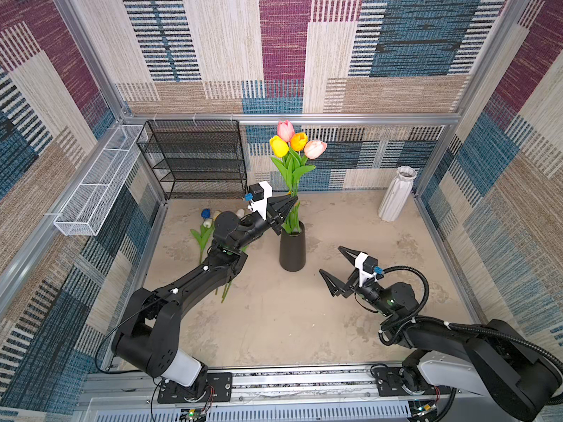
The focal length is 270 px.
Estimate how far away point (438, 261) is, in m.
1.02
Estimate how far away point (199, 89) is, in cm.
89.5
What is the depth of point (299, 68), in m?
0.85
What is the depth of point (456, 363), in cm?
55.6
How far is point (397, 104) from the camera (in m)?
0.97
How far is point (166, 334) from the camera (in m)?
0.43
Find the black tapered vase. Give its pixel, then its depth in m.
(292, 248), 0.913 m
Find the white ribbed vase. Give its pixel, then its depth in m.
(393, 202), 1.050 m
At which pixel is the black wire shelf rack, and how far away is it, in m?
(189, 159), 1.126 m
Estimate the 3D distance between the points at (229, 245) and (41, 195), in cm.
46.8
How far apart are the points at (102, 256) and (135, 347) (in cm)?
52.6
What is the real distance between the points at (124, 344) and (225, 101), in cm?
79.5
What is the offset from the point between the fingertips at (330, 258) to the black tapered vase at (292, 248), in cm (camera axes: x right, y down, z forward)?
-10.0, -0.9, 15.9
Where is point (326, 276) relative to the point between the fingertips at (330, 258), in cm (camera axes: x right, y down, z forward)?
-1.5, 4.7, -2.5
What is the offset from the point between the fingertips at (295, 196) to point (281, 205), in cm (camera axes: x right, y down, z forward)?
-3.8, 2.7, -3.7
